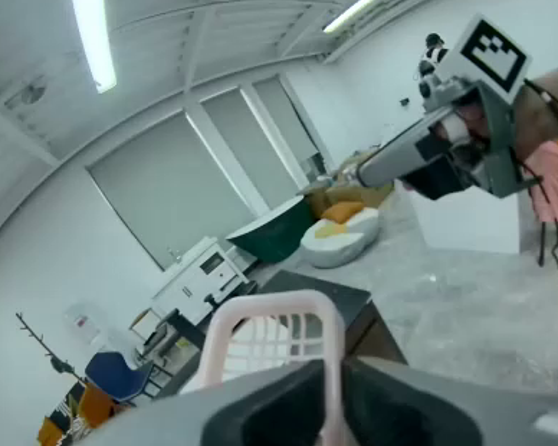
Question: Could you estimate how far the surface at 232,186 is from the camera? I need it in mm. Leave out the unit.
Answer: 3393

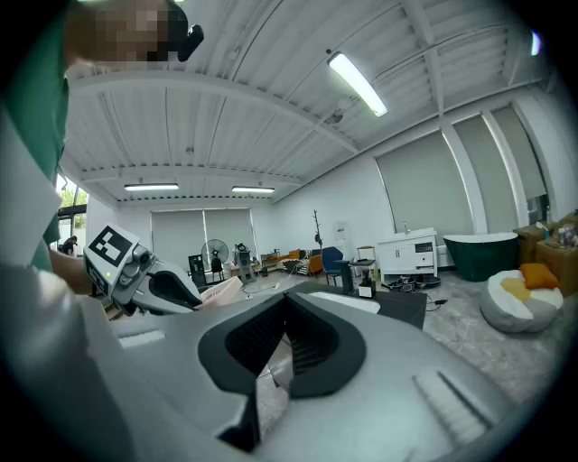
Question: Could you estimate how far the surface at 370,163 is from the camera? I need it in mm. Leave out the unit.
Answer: 2594

